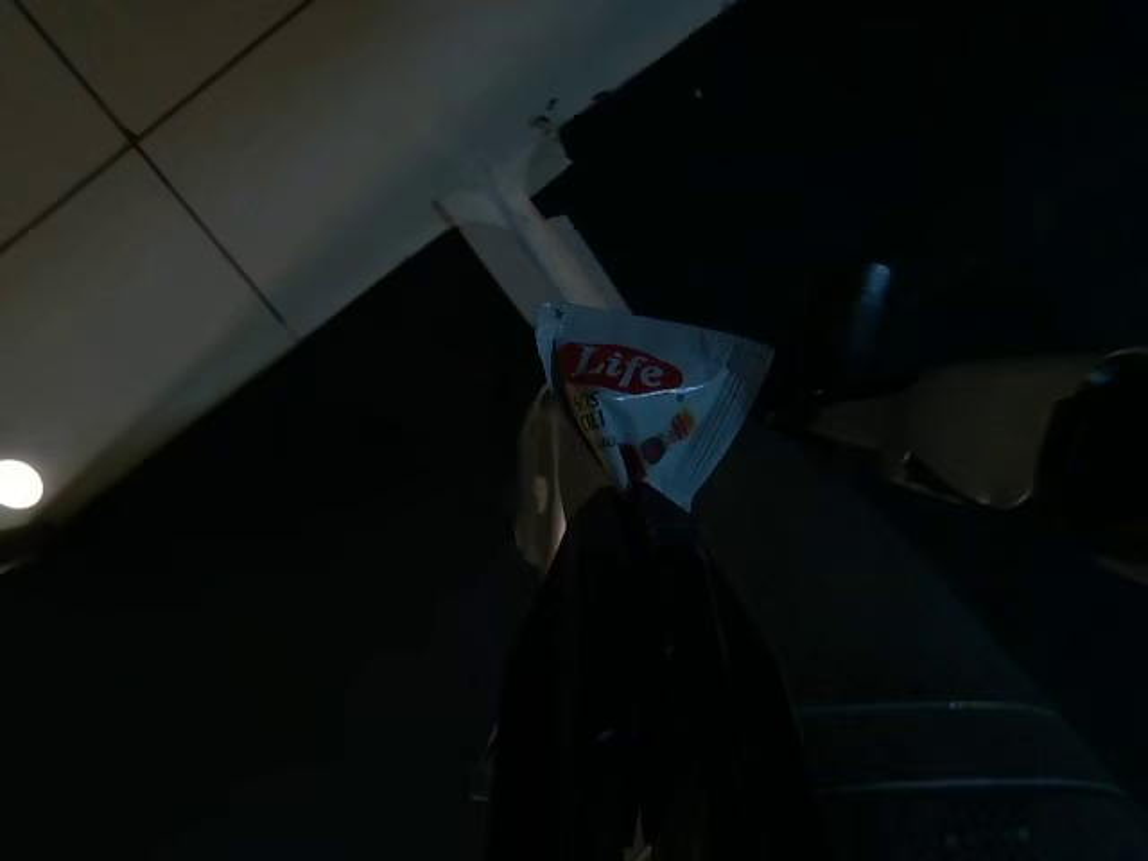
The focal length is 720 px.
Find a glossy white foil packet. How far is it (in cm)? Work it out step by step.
Location: (646, 404)
Opposite edges: (541, 363), (738, 432)
Apparent span = √((738 − 541)² + (432 − 363)²) = 209 px
True span ≈ 3.6 cm
Distance = focal length × true span ÷ apparent span = 720 × 3.6 ÷ 209 = 12.4 cm
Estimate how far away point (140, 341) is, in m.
0.506
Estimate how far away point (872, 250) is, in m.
0.529
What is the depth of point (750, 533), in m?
0.136
